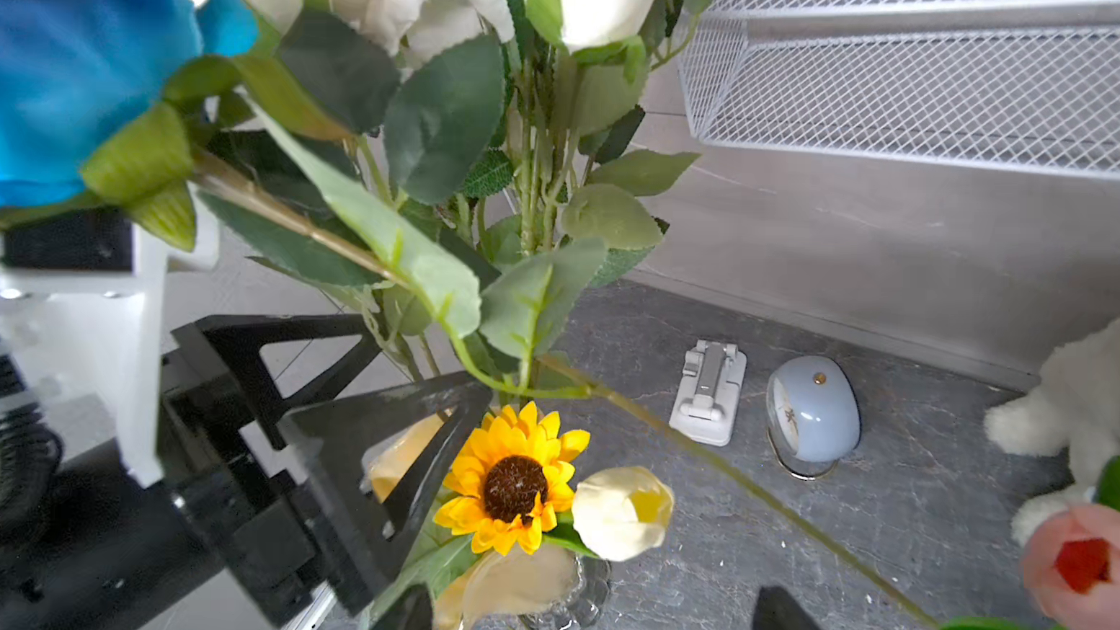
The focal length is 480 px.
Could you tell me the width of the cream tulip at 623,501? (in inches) ~1.6 inches.
